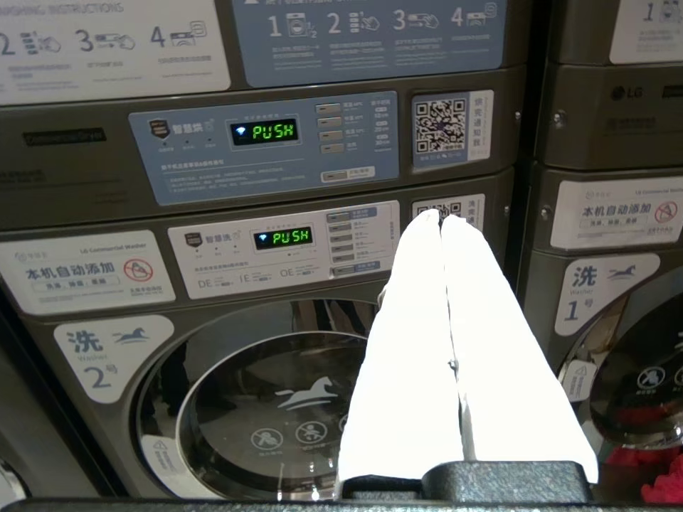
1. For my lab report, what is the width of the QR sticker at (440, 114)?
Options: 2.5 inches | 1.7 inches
2.5 inches
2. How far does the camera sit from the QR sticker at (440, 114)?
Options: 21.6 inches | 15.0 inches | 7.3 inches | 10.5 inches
21.6 inches
